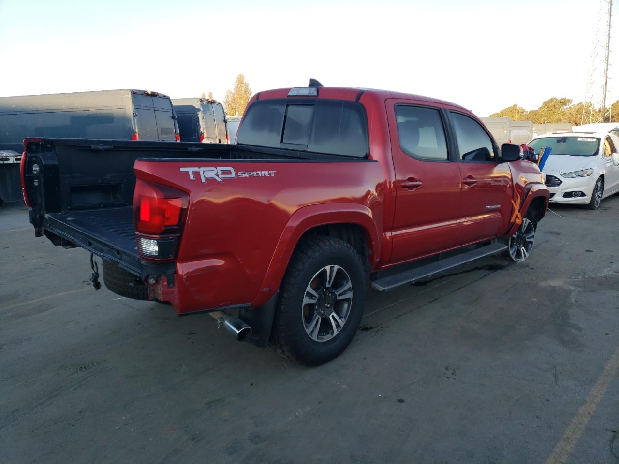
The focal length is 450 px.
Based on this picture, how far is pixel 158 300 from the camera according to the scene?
2705 mm

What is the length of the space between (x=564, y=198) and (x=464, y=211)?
6648 mm

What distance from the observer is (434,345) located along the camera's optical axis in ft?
12.2

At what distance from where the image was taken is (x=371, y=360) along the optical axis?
3.47 meters

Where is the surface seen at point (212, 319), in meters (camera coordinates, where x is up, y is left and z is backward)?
(-0.80, 0.88, -4.11)

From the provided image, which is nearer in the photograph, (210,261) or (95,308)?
(210,261)

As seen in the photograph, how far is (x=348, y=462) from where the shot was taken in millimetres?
2406

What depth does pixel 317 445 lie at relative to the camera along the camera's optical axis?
253 centimetres

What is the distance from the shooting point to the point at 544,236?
7652 millimetres

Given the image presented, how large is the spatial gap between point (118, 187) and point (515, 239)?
4.81m

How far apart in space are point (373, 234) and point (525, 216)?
3336 millimetres

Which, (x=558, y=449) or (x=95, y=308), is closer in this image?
(x=558, y=449)

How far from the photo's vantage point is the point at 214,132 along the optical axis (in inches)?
688

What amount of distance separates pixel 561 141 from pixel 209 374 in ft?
35.9

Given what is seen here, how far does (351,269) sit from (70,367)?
7.25 ft

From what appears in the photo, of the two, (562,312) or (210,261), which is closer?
(210,261)

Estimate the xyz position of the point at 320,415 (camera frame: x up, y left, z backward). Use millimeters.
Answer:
(-1135, -70, -2797)

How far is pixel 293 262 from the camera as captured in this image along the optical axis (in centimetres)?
310

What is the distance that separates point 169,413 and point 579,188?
32.2 ft

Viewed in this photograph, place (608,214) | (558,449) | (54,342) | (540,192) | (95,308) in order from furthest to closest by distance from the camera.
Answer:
(608,214) > (540,192) > (95,308) > (54,342) > (558,449)

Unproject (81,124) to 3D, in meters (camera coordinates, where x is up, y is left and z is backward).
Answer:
(3.11, 6.62, -13.18)

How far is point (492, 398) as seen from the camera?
2.96 metres

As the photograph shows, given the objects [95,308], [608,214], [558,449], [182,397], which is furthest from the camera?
[608,214]
